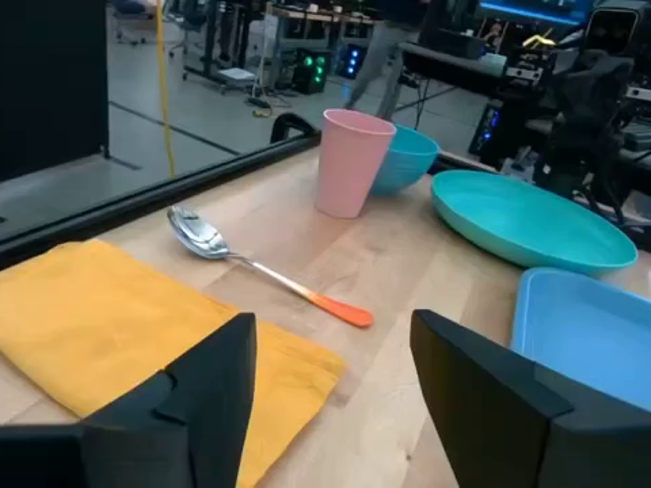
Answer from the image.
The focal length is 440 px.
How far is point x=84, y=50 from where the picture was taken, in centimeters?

The depth is 207.3 cm.

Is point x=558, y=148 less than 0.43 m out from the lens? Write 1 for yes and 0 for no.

0

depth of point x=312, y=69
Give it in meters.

It's 4.022 m away.

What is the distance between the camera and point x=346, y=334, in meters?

Maybe 0.343 m.

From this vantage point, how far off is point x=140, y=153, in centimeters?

Maybe 260.9 cm.

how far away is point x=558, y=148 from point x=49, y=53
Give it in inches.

approx 84.5 in

